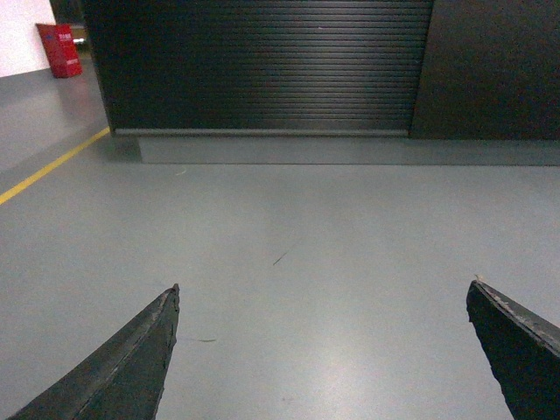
<question>Say the depth of the spot at pixel [235, 129]. In feet, please.</question>
<answer>From the viewpoint of this photo, the spot at pixel [235, 129] is 4.9 feet away.</answer>
<question>Looking at this photo, what's the depth of the spot at pixel [489, 321], in feet?</question>
<answer>From the viewpoint of this photo, the spot at pixel [489, 321] is 0.3 feet away.</answer>
<question>Which sits further from the lens, the spot at pixel [289, 133] or the spot at pixel [290, 269]?</question>
<answer>Between the spot at pixel [290, 269] and the spot at pixel [289, 133], the more distant from the lens is the spot at pixel [289, 133].</answer>
<question>quick check: the spot at pixel [388, 128] or the spot at pixel [79, 373] closer to cam?</question>
<answer>Between the spot at pixel [79, 373] and the spot at pixel [388, 128], the nearer to the camera turns out to be the spot at pixel [79, 373].</answer>
<question>Distance of the spot at pixel [235, 129] relative to the spot at pixel [489, 321], in feet?</question>
<answer>Going straight from the spot at pixel [489, 321] to the spot at pixel [235, 129] covers 4.8 feet.</answer>
